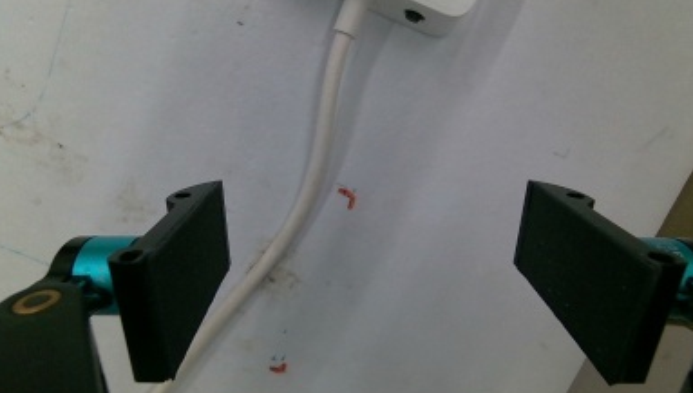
Check whether point (167, 283) lies at a greater depth than point (599, 209). Return a boolean. False
How far into the scene is point (268, 124), counting from the camera? Measure in millimetres. A rough figure will do. 183 mm.
Tell me the distance between the camera and point (522, 194). Measure in millimetres. A rough figure will do. 189 mm.
From the camera, how far is point (393, 272)? Measure in millimetres. A rough figure will do. 195 mm.
In this picture, how far from the camera is point (236, 294)? Measure in millimetres. A rough figure will do. 193 mm.
Find the depth of point (142, 143). Measure in millimetres. A rough figure will do. 185 mm.
